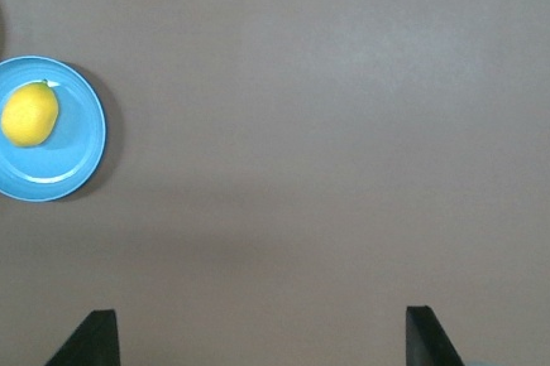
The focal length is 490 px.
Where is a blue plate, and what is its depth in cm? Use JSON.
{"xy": [68, 162], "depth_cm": 67.0}
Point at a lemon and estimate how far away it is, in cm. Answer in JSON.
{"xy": [29, 112], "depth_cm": 61.6}
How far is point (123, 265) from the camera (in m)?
0.688
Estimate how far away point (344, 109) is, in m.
0.669
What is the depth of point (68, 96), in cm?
66.4
